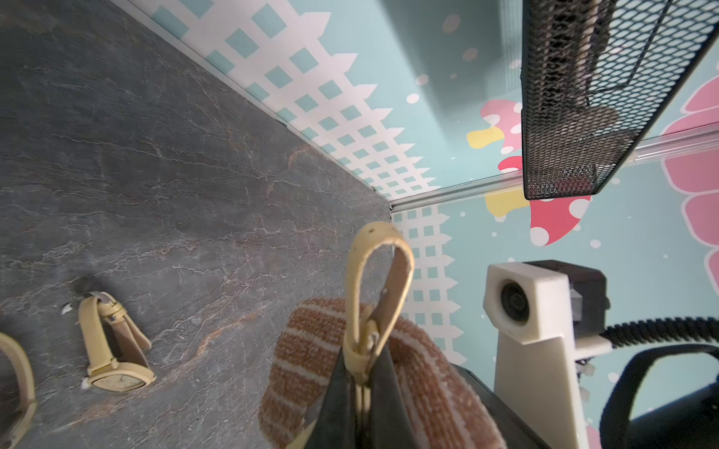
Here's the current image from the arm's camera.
longest side of the beige watch at (x=116, y=376) (millimeters): 75
